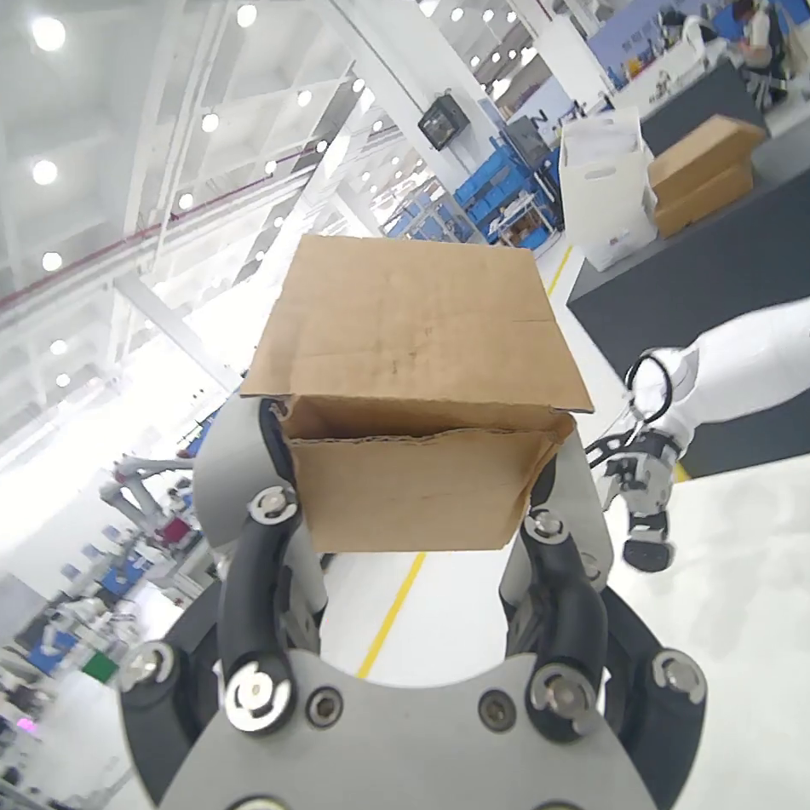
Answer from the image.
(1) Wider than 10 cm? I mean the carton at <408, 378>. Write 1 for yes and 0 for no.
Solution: 0
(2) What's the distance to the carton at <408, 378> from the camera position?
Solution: 3.7 in.
